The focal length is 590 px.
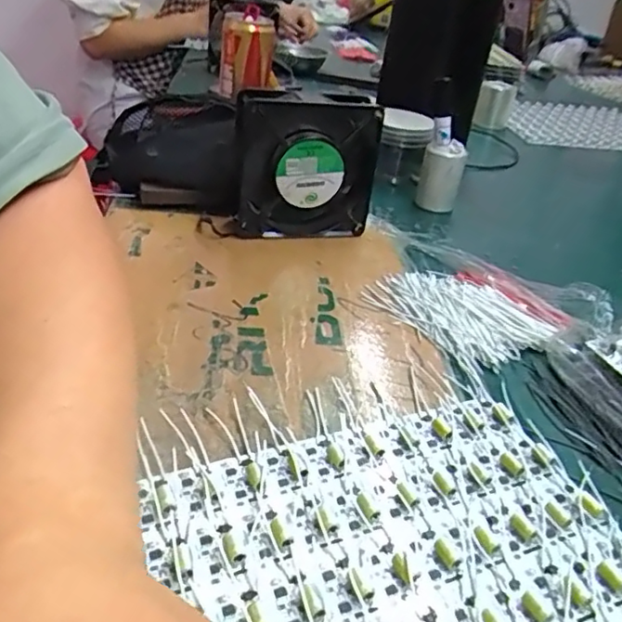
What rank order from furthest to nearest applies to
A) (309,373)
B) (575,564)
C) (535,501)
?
1. (309,373)
2. (535,501)
3. (575,564)

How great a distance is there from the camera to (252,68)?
2.162 feet

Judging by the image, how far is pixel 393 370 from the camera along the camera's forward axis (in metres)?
0.388

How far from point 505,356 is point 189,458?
0.233m

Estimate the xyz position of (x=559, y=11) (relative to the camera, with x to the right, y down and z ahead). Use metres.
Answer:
(0.715, -0.862, 1.703)

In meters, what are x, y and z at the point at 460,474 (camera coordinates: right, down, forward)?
(0.080, 0.088, 0.317)

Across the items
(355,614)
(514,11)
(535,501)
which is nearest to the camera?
(355,614)

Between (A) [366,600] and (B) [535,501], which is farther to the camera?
(B) [535,501]

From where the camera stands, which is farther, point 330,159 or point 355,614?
point 330,159

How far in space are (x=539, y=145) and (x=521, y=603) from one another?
0.796m

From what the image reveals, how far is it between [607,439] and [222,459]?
0.743 feet

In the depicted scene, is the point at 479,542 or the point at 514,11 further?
the point at 514,11

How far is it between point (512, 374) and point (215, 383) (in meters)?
0.202

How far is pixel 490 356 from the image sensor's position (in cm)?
41.5

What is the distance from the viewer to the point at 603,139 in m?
0.916

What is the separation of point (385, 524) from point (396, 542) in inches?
0.40

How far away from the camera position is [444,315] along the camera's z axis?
1.428 feet

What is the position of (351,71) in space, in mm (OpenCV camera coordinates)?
(83, -491, 1211)

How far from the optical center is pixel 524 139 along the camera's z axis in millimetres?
908

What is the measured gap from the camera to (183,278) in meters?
0.461

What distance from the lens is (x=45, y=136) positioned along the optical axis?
0.906 feet

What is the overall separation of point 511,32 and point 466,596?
1536mm

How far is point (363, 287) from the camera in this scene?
0.477 meters
